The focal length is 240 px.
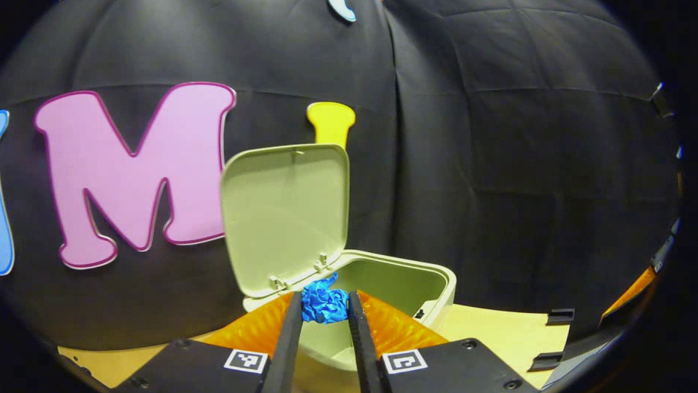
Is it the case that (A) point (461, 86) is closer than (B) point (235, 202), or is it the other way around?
(B) point (235, 202)

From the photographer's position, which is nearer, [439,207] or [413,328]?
[413,328]

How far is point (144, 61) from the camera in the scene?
18.4 cm

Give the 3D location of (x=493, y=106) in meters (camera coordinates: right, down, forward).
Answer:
(0.399, -0.266, 0.512)

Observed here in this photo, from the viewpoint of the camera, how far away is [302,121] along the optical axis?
434 millimetres

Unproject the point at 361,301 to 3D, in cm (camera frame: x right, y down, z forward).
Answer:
(0.8, 6.8, 12.4)

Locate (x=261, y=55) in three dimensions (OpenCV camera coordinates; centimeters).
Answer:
(-15.1, -28.7, 33.4)

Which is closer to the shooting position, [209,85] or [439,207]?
[209,85]

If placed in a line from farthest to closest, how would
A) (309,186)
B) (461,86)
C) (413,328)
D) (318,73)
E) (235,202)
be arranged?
1. (461,86)
2. (318,73)
3. (309,186)
4. (235,202)
5. (413,328)

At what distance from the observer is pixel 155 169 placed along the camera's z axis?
24.7 centimetres

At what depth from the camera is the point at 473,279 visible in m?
0.605

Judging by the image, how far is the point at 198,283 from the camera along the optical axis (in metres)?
0.323

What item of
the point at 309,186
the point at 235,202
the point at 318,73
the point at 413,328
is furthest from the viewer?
the point at 318,73

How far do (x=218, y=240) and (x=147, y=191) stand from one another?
0.498 ft

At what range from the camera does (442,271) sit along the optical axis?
0.802 ft

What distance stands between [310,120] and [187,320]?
20.35 inches

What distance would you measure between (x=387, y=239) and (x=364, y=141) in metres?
0.345

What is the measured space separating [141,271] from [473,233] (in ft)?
2.478

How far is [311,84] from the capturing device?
0.431 m

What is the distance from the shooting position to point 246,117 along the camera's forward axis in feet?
1.135

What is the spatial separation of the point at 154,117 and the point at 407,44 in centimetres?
80.0

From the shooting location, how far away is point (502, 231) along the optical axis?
0.537 metres

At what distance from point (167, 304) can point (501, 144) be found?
83.2 centimetres
